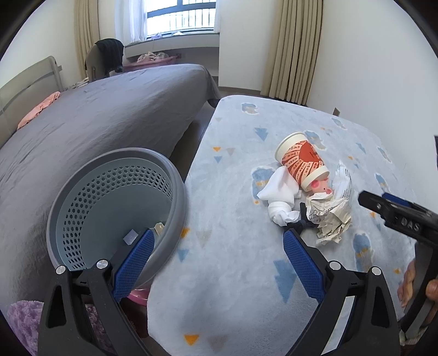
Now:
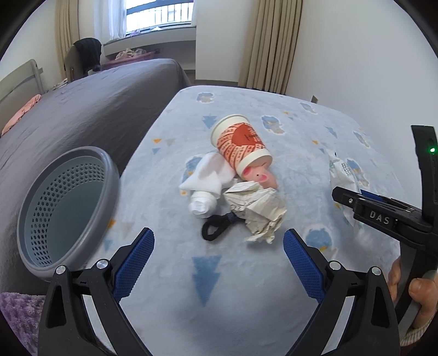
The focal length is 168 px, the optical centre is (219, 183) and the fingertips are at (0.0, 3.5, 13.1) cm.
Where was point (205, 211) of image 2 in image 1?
[295, 218]
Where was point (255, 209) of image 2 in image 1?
[336, 213]
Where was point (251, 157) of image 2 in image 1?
[317, 173]
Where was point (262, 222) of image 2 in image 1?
[336, 225]
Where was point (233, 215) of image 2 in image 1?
[306, 221]
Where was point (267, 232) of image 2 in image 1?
[337, 234]
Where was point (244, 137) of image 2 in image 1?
[309, 154]
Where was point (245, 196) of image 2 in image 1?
[323, 204]
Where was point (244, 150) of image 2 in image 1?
[310, 166]
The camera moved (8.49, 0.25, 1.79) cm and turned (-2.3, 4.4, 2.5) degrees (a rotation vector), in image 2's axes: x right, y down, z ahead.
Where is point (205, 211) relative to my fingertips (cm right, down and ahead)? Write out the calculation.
Match in image 1: (295, 218)
Lens distortion: too large to triangulate
Depth by eye ≈ 15.9 cm
Right of the camera = (x − centre x) × depth / focal length = (205 − 219) × 15.9 / 168 = -1.3 cm
Down from the camera = (y − centre y) × depth / focal length = (211 − 183) × 15.9 / 168 = 2.6 cm
From the fingertips = (right, down, depth) − fingertips = (-1.3, 2.6, 15.9) − (0.0, 3.5, 13.1) = (-1.3, -0.9, 2.8) cm
Between the fingers? no
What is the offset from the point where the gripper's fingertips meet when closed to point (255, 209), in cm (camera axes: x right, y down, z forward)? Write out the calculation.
Match in image 1: (336, 213)
Lens distortion: too large to triangulate
Depth by eye ≈ 14.6 cm
Right of the camera = (x − centre x) × depth / focal length = (255 − 219) × 14.6 / 168 = 3.1 cm
Down from the camera = (y − centre y) × depth / focal length = (209 − 183) × 14.6 / 168 = 2.3 cm
From the fingertips = (right, down, depth) − fingertips = (3.1, 2.3, 14.6) − (0.0, 3.5, 13.1) = (3.1, -1.2, 1.5) cm
Between the fingers? no
